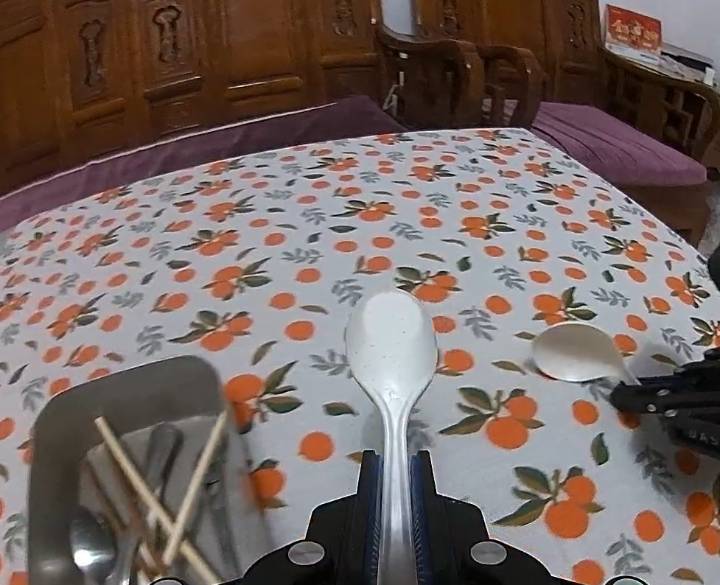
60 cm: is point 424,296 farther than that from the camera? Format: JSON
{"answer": false}
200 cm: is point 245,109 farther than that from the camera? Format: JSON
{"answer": false}
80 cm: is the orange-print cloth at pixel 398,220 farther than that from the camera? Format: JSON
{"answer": false}
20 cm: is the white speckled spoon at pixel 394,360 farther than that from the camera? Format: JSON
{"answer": false}
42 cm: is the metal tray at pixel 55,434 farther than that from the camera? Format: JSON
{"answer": false}
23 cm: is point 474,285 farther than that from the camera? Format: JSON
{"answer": true}
